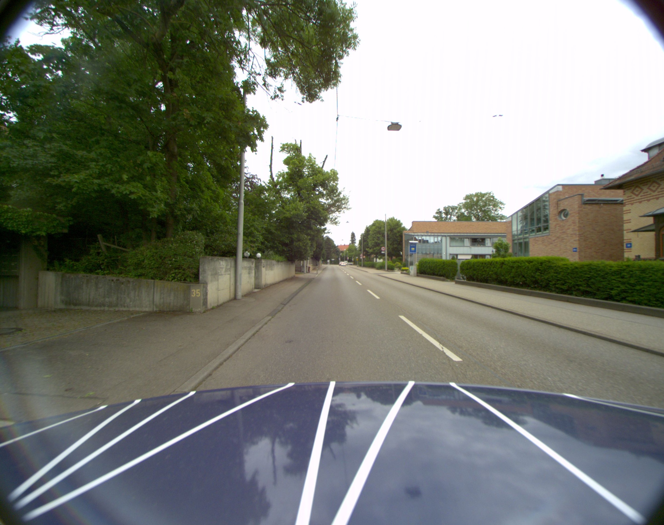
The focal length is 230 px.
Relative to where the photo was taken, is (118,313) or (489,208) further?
(489,208)

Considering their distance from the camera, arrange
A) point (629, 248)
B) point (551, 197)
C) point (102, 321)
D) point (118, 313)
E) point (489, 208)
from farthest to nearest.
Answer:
point (489, 208) > point (551, 197) > point (629, 248) > point (118, 313) > point (102, 321)

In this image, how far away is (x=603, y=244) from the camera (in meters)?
18.0

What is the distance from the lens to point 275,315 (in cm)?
754

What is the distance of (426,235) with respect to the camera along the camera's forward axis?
41.1m

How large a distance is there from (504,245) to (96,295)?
2545 cm

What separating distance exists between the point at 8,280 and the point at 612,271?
59.7 feet

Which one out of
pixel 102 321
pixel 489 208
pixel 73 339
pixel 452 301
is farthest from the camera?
pixel 489 208

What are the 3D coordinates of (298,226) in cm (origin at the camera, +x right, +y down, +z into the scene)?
(-267, -292, 1785)

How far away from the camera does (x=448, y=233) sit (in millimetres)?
41788

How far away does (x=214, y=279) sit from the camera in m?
7.39

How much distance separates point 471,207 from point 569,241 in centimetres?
4751

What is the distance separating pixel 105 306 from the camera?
22.1 feet

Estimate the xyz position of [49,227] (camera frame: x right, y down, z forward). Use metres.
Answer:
(-8.11, -1.07, 6.65)

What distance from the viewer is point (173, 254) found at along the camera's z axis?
667 cm

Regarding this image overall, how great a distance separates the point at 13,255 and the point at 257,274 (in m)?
7.83

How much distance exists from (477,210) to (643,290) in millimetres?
66352

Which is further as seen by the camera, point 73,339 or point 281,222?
point 281,222

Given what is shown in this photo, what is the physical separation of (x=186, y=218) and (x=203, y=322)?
3.70 m

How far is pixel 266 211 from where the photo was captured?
59.5 ft

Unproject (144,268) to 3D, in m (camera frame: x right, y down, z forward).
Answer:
(-5.26, 0.09, 6.49)

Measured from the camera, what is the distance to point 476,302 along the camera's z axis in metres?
9.30

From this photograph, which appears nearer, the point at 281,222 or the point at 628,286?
the point at 628,286
